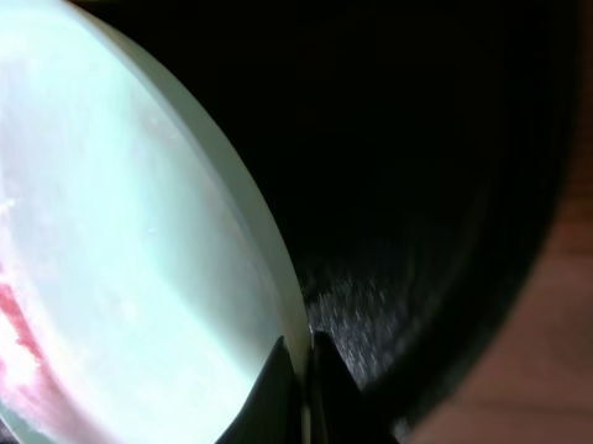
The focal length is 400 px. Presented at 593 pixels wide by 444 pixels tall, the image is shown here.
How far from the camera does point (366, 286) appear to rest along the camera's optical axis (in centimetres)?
16.0

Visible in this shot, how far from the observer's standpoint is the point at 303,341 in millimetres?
89

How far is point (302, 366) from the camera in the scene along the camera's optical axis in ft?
0.272

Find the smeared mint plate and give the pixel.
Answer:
[113, 210]

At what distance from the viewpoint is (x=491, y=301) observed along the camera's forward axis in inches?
6.14

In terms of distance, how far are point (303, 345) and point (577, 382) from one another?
13.8 cm

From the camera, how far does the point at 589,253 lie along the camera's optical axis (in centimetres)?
15.1

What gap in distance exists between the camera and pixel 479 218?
5.97 inches

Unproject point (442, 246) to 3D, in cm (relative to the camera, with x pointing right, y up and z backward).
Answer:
(5.6, -0.9, -15.5)

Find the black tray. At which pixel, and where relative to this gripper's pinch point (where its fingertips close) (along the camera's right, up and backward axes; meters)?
(433, 148), offset (0.052, 0.062, -0.055)

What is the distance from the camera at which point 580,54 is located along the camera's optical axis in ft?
0.464

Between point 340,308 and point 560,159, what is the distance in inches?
3.90

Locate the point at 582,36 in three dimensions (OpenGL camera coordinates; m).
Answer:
(0.101, 0.066, -0.141)

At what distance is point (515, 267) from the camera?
0.505 ft

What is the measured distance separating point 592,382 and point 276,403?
0.520 ft
